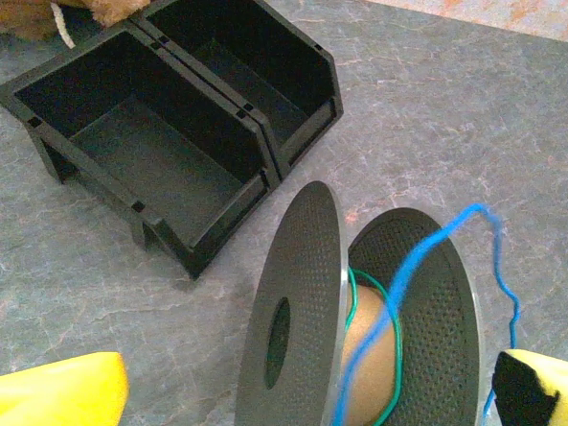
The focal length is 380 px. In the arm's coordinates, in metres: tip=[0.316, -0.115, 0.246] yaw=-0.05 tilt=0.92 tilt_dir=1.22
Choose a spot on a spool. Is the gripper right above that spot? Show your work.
Spool: at (297, 345)
Spot straight below the gripper: (200, 388)
Offset right in the picture ≈ 0.028 m
Offset up in the picture ≈ 0.017 m
Picture right, in the arm's axes = (cos(yaw), sin(yaw)) = (cos(-0.05), sin(-0.05)) = (0.999, -0.050)
Picture up, in the arm's axes = (-sin(yaw), cos(yaw)) = (0.050, 0.999)
Move = offset right × picture right + offset up × picture up = 0.028 × (0.999, -0.050) + 0.017 × (0.050, 0.999) = (0.029, 0.016) m
Target = tip + move = (0.316, -0.115) + (0.029, 0.016) = (0.345, -0.099) m
Length of the move = √(0.029² + 0.016²) = 0.033 m
Lined up (within 0.02 m)? 0.033 ≥ 0.02, so no
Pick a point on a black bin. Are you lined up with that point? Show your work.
Black bin: at (261, 62)
Spot straight below the gripper: (200, 388)
Offset right in the picture ≈ 0.027 m
Offset up in the picture ≈ 0.329 m
Picture right, in the arm's axes = (cos(yaw), sin(yaw)) = (cos(-0.05), sin(-0.05)) = (0.999, -0.050)
Picture up, in the arm's axes = (-sin(yaw), cos(yaw)) = (0.050, 0.999)
Move = offset right × picture right + offset up × picture up = 0.027 × (0.999, -0.050) + 0.329 × (0.050, 0.999) = (0.043, 0.327) m
Target = tip + move = (0.316, -0.115) + (0.043, 0.327) = (0.359, 0.212) m
Length of the move = √(0.043² + 0.327²) = 0.330 m
Lined up (within 0.02 m)? 0.330 ≥ 0.02, so no
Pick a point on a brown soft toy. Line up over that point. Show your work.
Brown soft toy: at (31, 19)
Spot straight below the gripper: (200, 388)
Offset right in the picture ≈ -0.177 m
Offset up in the picture ≈ 0.288 m
Picture right, in the arm's axes = (cos(yaw), sin(yaw)) = (cos(-0.05), sin(-0.05)) = (0.999, -0.050)
Picture up, in the arm's axes = (-sin(yaw), cos(yaw)) = (0.050, 0.999)
Move = offset right × picture right + offset up × picture up = -0.177 × (0.999, -0.050) + 0.288 × (0.050, 0.999) = (-0.162, 0.297) m
Target = tip + move = (0.316, -0.115) + (-0.162, 0.297) = (0.154, 0.182) m
Length of the move = √((-0.162)² + 0.297²) = 0.338 m
Already lined up (within 0.02 m)? 0.338 ≥ 0.02, so no
